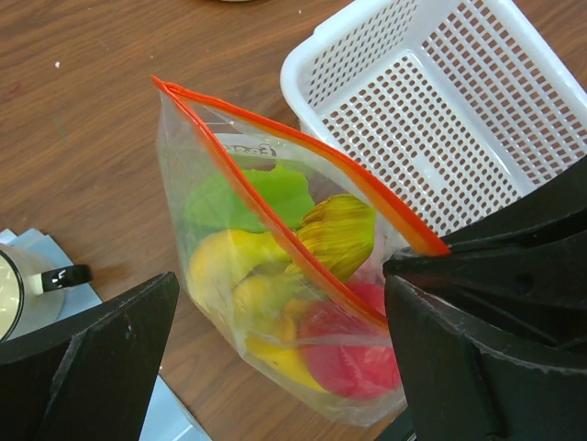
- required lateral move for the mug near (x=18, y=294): Left
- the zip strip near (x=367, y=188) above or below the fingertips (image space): Above
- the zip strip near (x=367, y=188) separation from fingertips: 0.052 m
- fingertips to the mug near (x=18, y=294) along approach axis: 0.043 m
